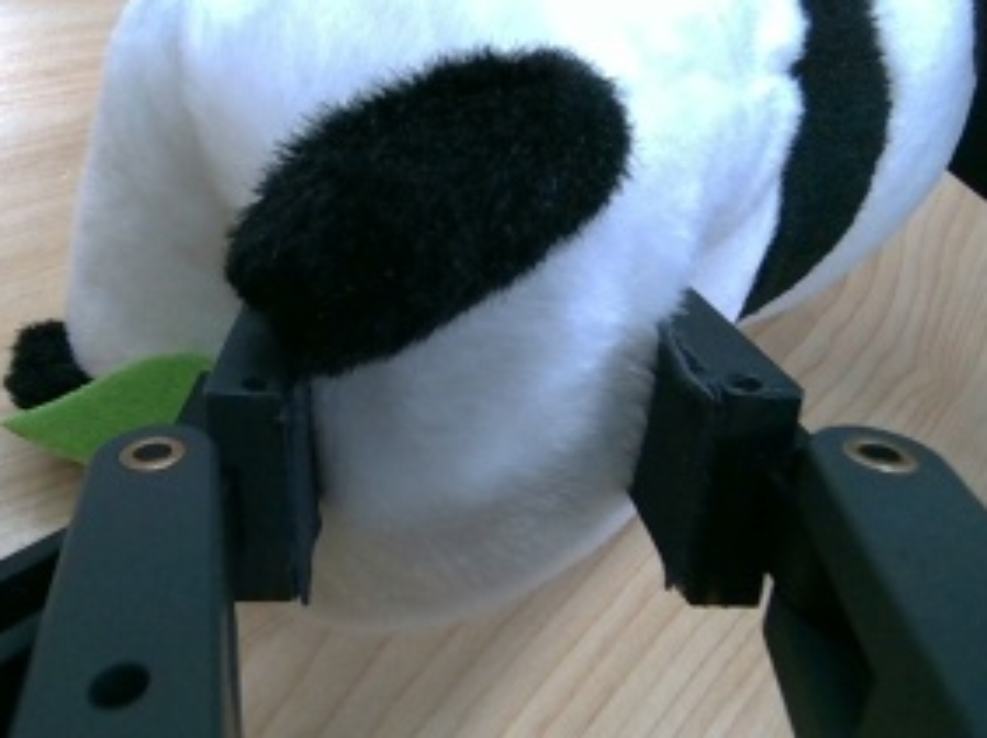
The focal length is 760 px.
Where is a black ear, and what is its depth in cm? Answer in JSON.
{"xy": [425, 208], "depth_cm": 9.2}
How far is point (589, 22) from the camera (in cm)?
9.7
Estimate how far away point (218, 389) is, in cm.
7.8
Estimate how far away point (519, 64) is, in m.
0.09
